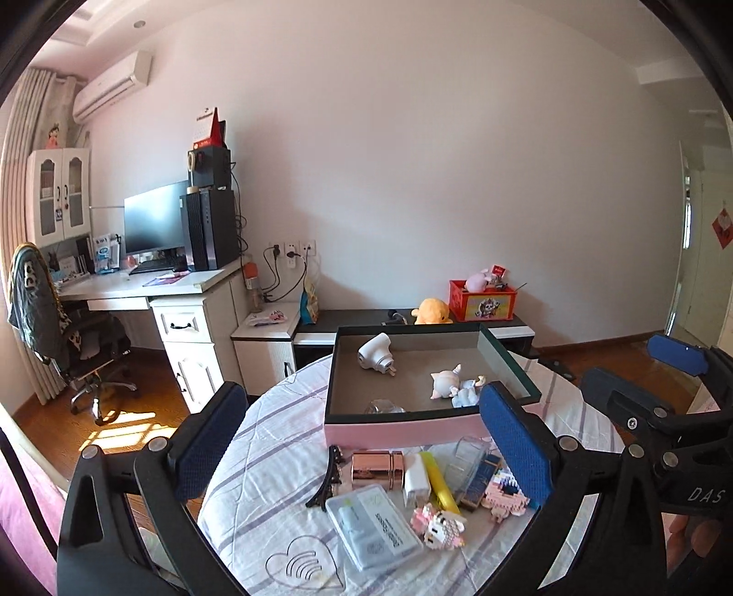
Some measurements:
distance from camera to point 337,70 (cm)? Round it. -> 115 centimeters
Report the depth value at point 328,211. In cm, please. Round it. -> 141 centimeters
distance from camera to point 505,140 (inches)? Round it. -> 50 inches
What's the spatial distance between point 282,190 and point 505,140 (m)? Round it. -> 1.29 meters
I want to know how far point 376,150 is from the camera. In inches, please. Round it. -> 51 inches
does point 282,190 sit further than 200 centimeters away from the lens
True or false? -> false
